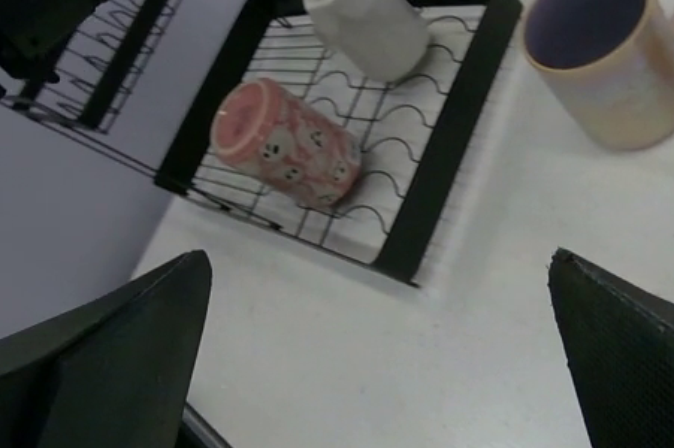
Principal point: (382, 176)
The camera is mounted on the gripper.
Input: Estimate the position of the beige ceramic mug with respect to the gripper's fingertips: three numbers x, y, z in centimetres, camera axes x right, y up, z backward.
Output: (14.0, 8.6, -20.1)
